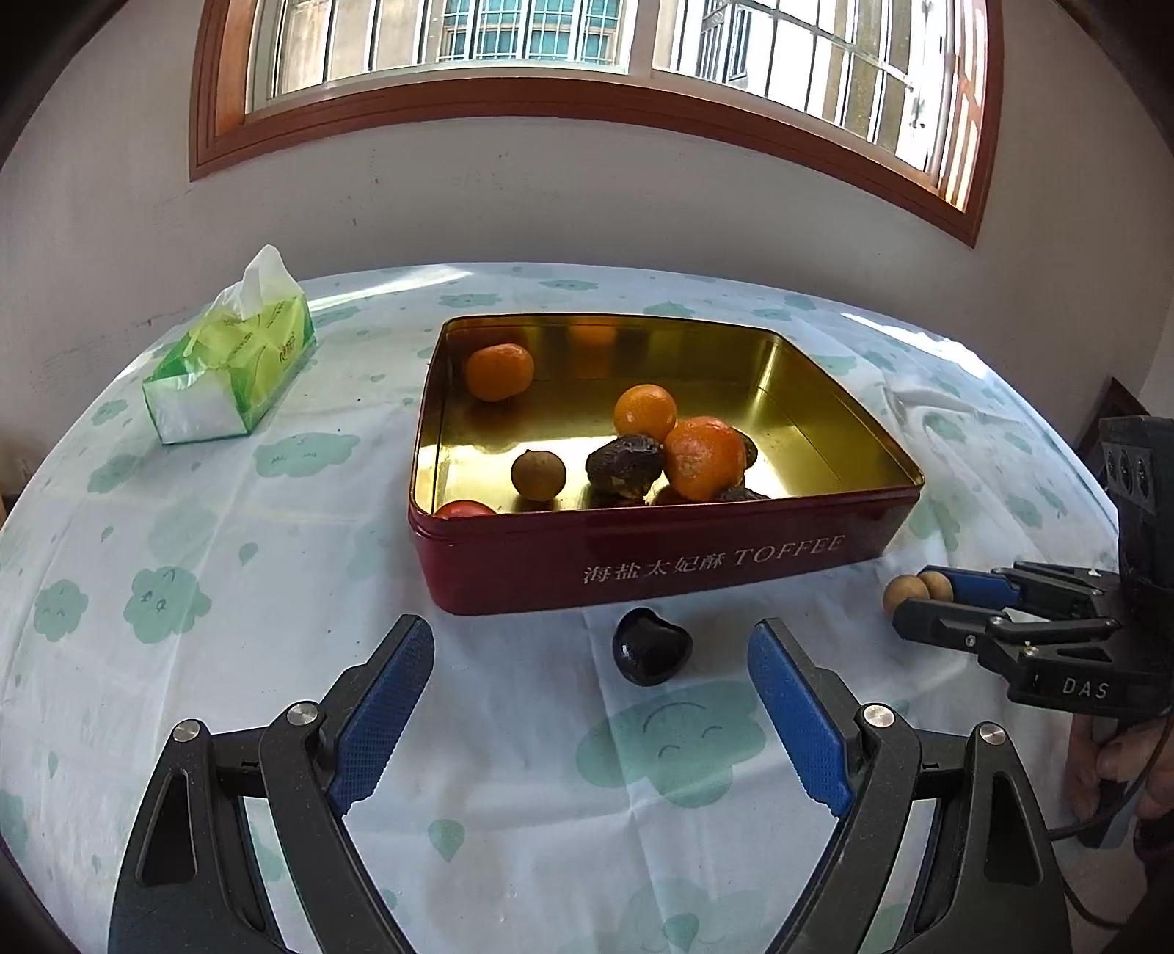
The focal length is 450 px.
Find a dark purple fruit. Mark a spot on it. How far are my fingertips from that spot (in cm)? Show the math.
Where the fingertips would meet: at (588, 615), depth ≈ 13.1 cm
Dark purple fruit: at (650, 650), depth ≈ 14.3 cm
Forward = object depth − fingertip depth = 14.3 − 13.1 = 1.2 cm
Right of the fingertips ≈ 2.0 cm
Down from the fingertips ≈ 1.6 cm
Total distance = √(forward² + right² + down²) = √(1.2² + 2.0² + 1.6²) = 2.8 cm
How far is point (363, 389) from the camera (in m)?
0.28
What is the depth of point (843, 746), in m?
0.06
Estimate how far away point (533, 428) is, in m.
0.26
